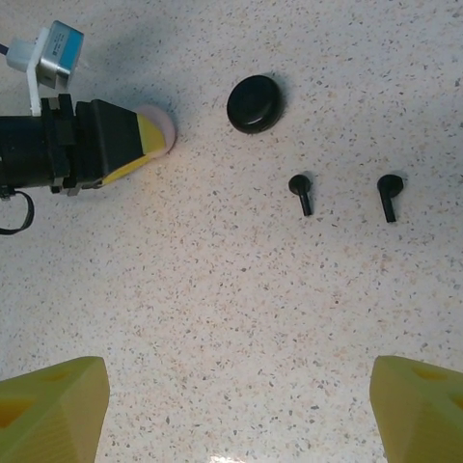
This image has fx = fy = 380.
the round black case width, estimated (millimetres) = 47
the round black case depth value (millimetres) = 306
